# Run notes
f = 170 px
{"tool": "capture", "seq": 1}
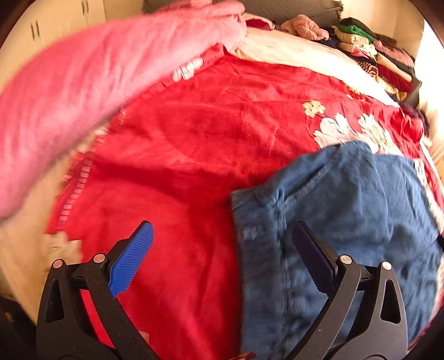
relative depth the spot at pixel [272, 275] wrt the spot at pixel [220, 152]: -0.073 m
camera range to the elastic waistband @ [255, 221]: 0.139 m
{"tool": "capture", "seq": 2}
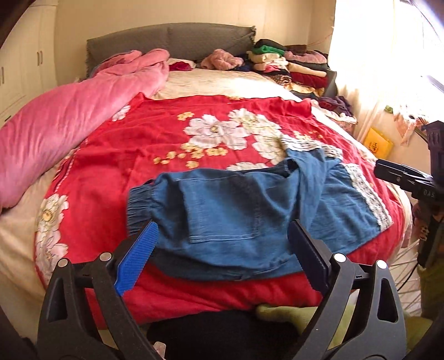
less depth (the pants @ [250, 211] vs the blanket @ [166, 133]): the pants
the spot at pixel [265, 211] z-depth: 0.236 m
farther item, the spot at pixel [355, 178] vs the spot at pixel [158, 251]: the spot at pixel [355, 178]
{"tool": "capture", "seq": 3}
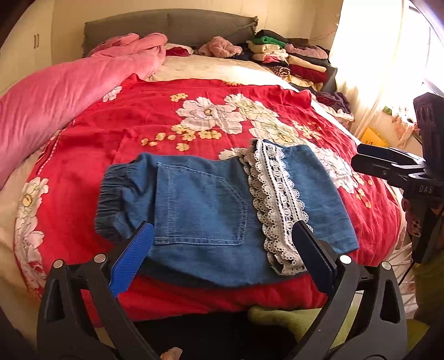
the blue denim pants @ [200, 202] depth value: 0.197 m
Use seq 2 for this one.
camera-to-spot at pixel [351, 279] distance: 0.046 m
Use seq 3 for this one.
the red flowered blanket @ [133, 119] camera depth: 0.322 m
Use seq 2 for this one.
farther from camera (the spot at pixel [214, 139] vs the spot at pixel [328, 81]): the spot at pixel [328, 81]
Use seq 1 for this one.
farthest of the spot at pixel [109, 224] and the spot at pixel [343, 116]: the spot at pixel [343, 116]
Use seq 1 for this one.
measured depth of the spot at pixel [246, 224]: 0.141 m
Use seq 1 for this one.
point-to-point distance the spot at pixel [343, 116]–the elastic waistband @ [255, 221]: 0.254 m
